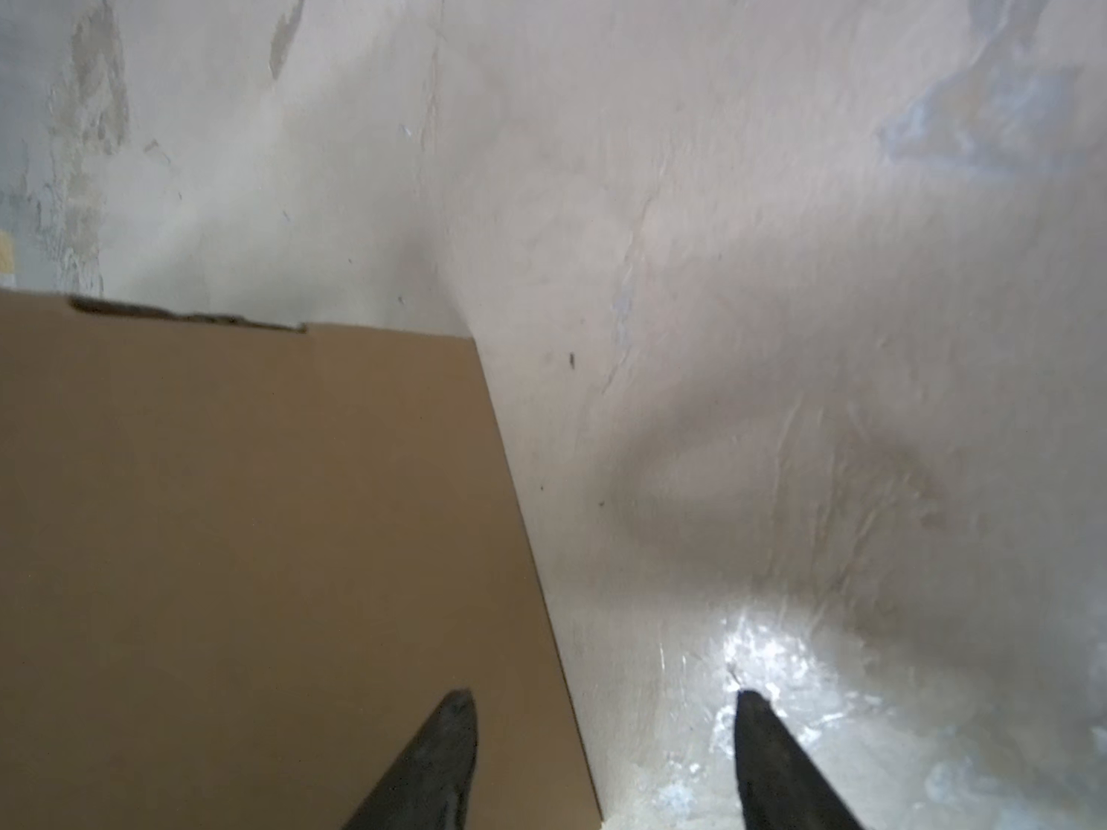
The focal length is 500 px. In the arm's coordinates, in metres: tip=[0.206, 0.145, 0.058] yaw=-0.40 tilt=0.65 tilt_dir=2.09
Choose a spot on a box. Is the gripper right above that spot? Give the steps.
Box: pixel (216, 565)
Spot straight below the gripper: (697, 628)
Gap right in the picture ≈ -0.061 m
Gap up in the picture ≈ 0.029 m
Picture right, in the arm's axes = (cos(yaw), sin(yaw)) = (cos(-0.40), sin(-0.40)) = (0.921, -0.389)
Picture up, in the arm's axes = (-sin(yaw), cos(yaw)) = (0.389, 0.921)
Move = gap right · picture right + gap up · picture up = -0.061 · (0.921, -0.389) + 0.029 · (0.389, 0.921) = (-0.045, 0.050) m
Target = tip + move = (0.206, 0.145) + (-0.045, 0.050) = (0.161, 0.195) m
Distance to move = √((-0.045)² + 0.050²) = 0.067 m
Lined up (within 0.02 m)? 0.067 ≥ 0.02, so no
